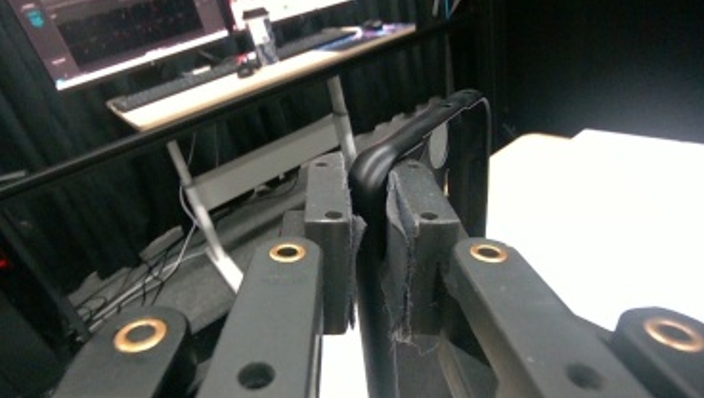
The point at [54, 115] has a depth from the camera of one hundred sixty centimetres.
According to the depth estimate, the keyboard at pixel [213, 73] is one hundred forty-two centimetres from the camera.
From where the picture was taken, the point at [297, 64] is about one hundred thirty-one centimetres away.
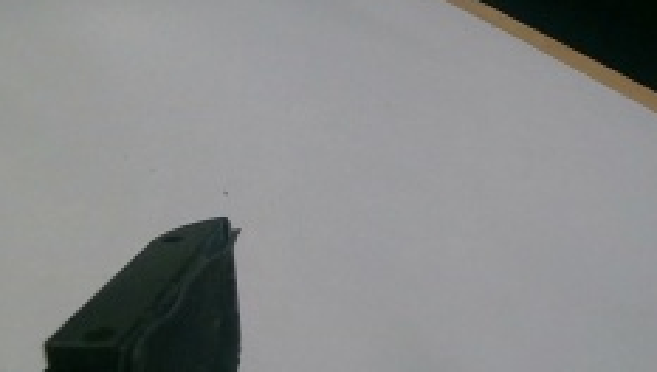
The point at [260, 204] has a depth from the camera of twenty-four centimetres.
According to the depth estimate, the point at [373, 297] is twenty-one centimetres from the camera.
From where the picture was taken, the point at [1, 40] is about twenty-nine centimetres away.
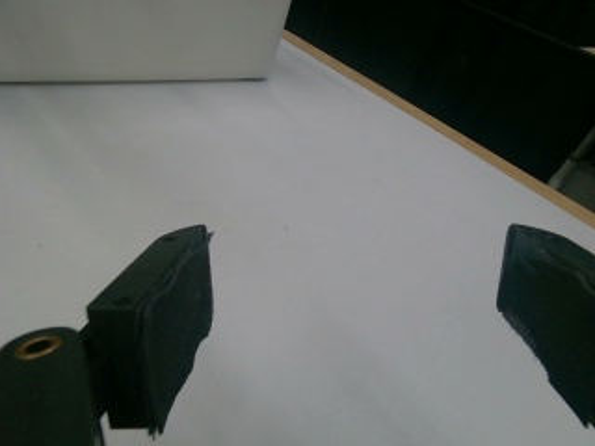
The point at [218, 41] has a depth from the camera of thirty-eight centimetres.
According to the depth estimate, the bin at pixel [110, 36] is thirty-two centimetres from the camera.
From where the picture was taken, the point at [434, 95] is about one hundred fifty-three centimetres away.
